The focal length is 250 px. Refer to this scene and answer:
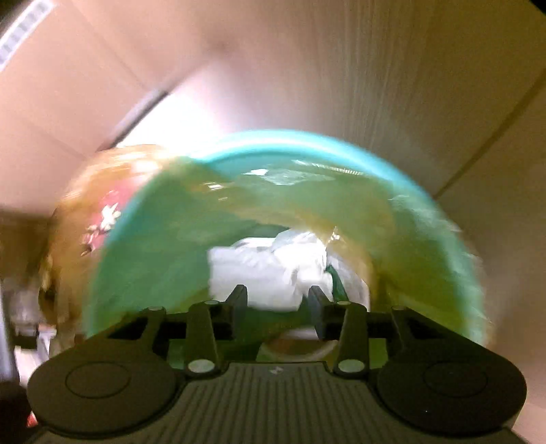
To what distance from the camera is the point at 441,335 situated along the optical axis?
62mm

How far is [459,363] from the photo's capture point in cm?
4.7

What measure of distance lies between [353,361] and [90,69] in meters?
0.811

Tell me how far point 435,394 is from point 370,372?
0.018m

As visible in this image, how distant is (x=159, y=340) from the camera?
67 mm

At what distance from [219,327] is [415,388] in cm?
6.8

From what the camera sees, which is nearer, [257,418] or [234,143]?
[257,418]

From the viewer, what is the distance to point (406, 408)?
0.038m

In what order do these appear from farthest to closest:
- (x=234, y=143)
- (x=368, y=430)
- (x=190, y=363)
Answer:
(x=234, y=143)
(x=190, y=363)
(x=368, y=430)

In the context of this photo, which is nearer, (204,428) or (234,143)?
(204,428)

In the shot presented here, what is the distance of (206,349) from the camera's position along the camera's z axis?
2.46 inches

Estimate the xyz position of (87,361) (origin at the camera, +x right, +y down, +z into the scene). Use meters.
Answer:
(-0.049, 0.034, 0.045)

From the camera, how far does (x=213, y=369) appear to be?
54 mm

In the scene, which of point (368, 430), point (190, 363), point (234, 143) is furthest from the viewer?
point (234, 143)

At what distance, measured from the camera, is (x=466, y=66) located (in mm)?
72

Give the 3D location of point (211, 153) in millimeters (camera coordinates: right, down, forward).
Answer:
(-51, -60, 189)

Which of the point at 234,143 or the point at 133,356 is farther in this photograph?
the point at 234,143

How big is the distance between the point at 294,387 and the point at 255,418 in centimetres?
1.2

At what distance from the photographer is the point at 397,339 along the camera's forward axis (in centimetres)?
6.6

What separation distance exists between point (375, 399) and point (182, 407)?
4.1cm

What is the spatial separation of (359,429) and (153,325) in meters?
0.066

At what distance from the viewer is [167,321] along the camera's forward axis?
0.077 metres

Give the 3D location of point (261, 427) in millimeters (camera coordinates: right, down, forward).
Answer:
(-3, 37, 37)
